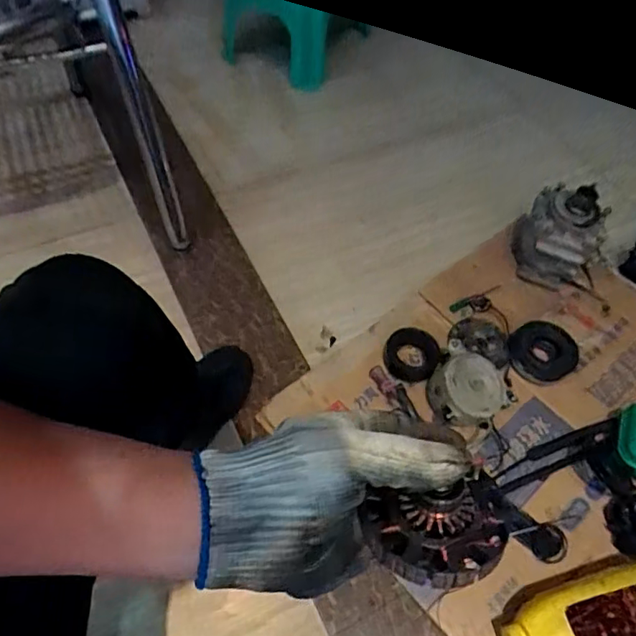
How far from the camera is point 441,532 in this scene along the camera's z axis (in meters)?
0.280

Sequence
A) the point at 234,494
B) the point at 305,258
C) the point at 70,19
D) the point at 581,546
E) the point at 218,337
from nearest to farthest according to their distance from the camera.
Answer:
the point at 234,494
the point at 70,19
the point at 581,546
the point at 218,337
the point at 305,258

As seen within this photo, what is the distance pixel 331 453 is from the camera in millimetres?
258

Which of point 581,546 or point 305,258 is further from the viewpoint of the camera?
point 305,258

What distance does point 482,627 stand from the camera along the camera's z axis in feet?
2.283

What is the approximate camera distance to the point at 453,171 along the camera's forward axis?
55.31 inches

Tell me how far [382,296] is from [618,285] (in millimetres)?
516

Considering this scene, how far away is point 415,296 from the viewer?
1.034 m

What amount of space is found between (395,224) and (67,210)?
24.46 inches

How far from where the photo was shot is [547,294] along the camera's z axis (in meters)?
1.065

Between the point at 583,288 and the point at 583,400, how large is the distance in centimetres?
26.9

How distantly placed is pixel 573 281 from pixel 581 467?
1.323ft

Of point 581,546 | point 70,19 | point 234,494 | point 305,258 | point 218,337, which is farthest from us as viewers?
point 305,258

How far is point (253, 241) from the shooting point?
1.123 meters

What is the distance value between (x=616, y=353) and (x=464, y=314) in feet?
0.893

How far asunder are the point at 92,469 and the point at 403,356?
0.736 meters

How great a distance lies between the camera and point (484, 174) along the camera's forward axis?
4.843ft

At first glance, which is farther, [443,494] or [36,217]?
[36,217]

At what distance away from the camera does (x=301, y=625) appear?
2.302 feet

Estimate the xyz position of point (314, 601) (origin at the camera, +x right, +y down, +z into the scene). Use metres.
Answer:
(-0.004, 0.373, 0.716)

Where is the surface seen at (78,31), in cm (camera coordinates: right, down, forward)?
(-30.5, -36.4, 69.4)

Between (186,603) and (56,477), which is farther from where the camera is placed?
(186,603)

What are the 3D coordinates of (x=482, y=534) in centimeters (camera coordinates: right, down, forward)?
(8.5, 11.2, 28.1)
